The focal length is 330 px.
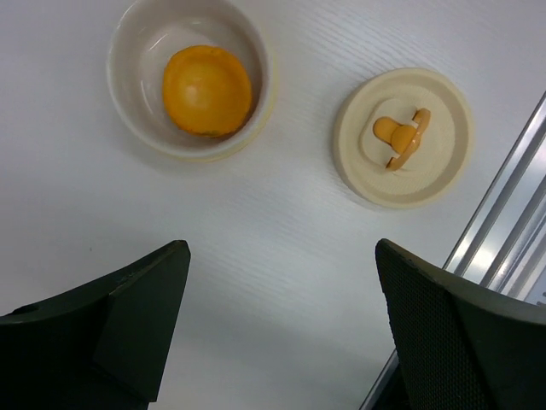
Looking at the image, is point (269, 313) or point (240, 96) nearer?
point (240, 96)

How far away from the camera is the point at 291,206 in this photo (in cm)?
29.5

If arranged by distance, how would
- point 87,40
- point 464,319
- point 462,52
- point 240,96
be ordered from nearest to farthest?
point 464,319 < point 240,96 < point 87,40 < point 462,52

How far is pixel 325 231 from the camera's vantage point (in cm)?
30.1

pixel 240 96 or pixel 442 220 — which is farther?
pixel 442 220

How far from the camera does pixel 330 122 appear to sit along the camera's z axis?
0.931 ft

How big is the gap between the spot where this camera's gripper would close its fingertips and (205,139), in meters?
0.13

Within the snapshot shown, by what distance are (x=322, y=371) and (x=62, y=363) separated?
1.004 feet

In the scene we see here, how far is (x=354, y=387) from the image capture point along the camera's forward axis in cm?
33.4

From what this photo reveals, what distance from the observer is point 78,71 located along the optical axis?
262mm

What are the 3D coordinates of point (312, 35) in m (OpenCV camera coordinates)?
(0.029, -0.138, 0.270)

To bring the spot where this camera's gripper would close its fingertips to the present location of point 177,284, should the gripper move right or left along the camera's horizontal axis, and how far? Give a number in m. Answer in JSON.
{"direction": "left", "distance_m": 0.041}

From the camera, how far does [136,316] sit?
98 mm

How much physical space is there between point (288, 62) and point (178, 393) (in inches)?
12.66

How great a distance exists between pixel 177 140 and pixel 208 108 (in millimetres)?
33

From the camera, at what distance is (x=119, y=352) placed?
3.50 inches

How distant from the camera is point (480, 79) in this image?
0.28 metres

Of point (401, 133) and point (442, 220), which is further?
point (442, 220)

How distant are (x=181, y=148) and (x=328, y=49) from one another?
146mm

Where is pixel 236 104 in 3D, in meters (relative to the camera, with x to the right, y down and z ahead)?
(-0.029, -0.072, 0.239)

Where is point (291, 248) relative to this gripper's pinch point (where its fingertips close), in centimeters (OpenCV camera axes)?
(1.2, 2.0, 15.3)

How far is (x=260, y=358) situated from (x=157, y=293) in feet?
0.79

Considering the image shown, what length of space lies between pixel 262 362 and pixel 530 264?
27.5 centimetres

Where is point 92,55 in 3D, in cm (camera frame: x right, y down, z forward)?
(-14.6, -11.9, 26.1)

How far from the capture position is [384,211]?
30.1cm

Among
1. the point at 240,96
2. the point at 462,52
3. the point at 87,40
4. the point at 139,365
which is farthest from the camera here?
the point at 462,52

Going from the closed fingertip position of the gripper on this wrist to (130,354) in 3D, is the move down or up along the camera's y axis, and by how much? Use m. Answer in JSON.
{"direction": "down", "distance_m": 0.024}
